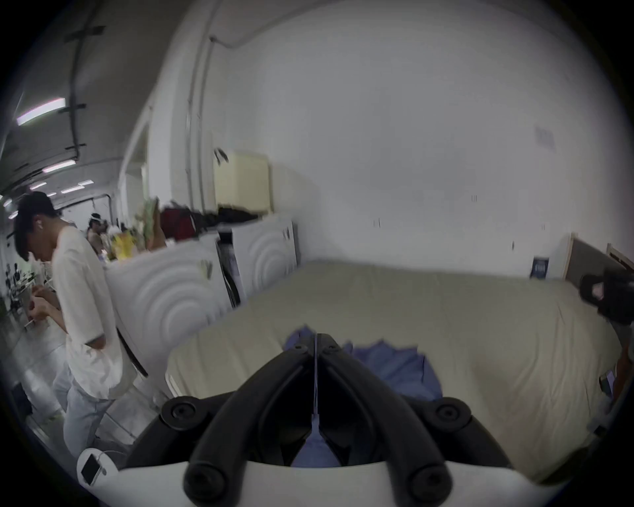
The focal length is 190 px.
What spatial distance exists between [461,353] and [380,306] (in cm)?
36.6

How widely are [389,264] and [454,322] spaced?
2.295 ft

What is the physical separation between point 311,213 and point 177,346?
3.957ft

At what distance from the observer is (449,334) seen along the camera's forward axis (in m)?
0.488

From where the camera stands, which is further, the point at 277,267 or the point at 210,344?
the point at 277,267

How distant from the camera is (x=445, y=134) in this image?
81.1 cm

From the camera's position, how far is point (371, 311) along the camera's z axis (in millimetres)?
692

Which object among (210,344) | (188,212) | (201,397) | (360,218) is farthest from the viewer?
(360,218)

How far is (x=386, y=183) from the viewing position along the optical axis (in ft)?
3.588

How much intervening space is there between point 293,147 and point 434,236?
1.204 meters

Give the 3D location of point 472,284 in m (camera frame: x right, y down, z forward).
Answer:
(0.806, 0.158, 0.748)

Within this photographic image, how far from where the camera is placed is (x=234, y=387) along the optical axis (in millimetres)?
391

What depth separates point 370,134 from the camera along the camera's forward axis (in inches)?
40.74

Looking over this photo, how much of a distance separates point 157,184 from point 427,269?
2359mm

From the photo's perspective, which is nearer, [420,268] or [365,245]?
[420,268]

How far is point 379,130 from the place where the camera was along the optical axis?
99.9cm

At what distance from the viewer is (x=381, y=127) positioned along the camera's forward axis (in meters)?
0.988

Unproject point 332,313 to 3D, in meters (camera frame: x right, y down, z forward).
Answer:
(0.059, 0.231, 0.707)

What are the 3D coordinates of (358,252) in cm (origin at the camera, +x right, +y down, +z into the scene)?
(29.4, -1.7, 133.0)

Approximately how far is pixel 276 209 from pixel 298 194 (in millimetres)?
255

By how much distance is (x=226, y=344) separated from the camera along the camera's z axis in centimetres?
55.2

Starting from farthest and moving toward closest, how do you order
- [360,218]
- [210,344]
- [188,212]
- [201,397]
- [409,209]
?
[360,218] → [409,209] → [188,212] → [210,344] → [201,397]

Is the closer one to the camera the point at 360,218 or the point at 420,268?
the point at 420,268
